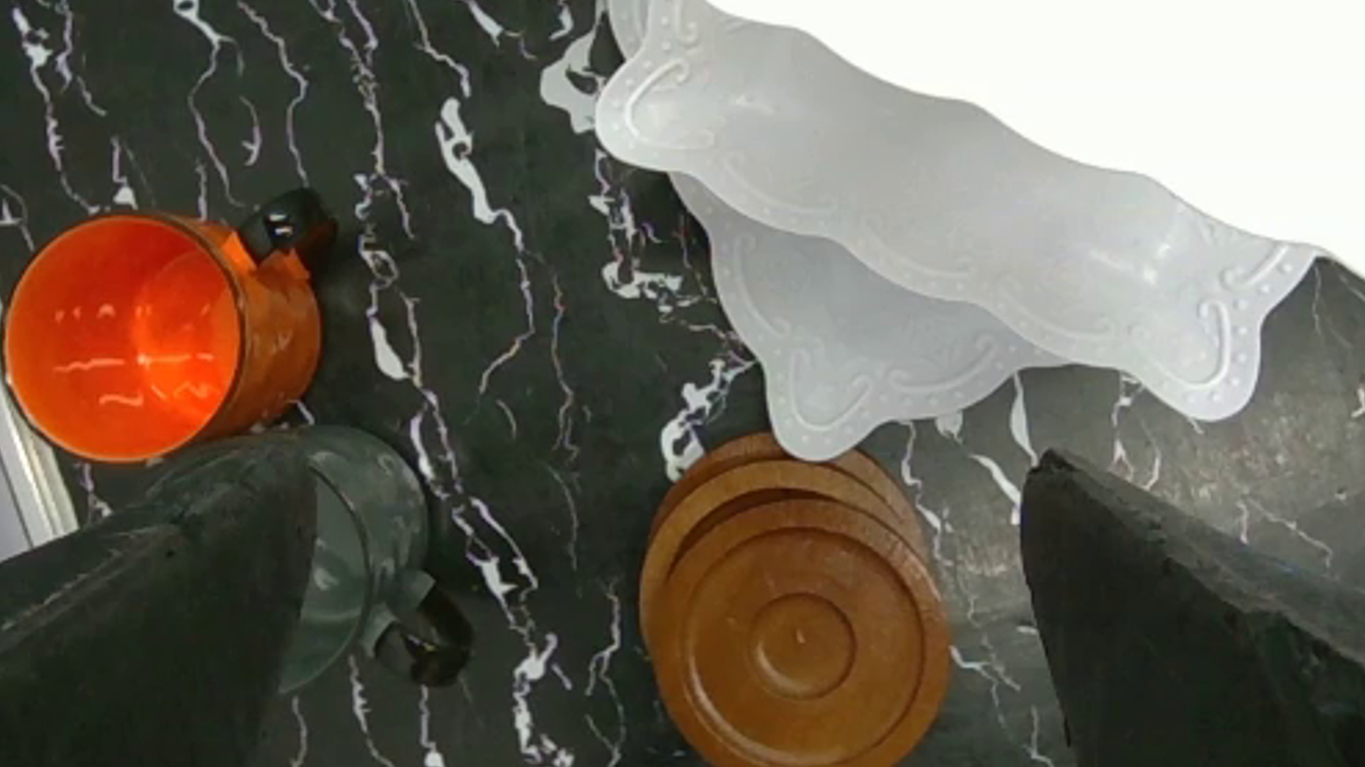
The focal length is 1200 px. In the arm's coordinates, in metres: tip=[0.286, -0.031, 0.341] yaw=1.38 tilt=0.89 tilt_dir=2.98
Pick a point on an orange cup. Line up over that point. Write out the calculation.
Orange cup: pixel (164, 318)
Where the gripper would land: (710, 368)
Gap right in the picture ≈ -0.221 m
Gap up in the picture ≈ 0.019 m
Picture right, in the arm's axes = (cos(yaw), sin(yaw)) = (cos(1.38), sin(1.38)) = (0.190, 0.982)
Picture up, in the arm's axes = (-sin(yaw), cos(yaw)) = (-0.982, 0.190)
Move = gap right × picture right + gap up × picture up = -0.221 × (0.190, 0.982) + 0.019 × (-0.982, 0.190) = (-0.061, -0.213) m
New position = tip + move = (0.286, -0.031) + (-0.061, -0.213) = (0.225, -0.244) m
Length of the move = √((-0.061)² + (-0.213)²) = 0.222 m
Lined up before moving (within 0.02 m)? 0.222 ≥ 0.02, so no
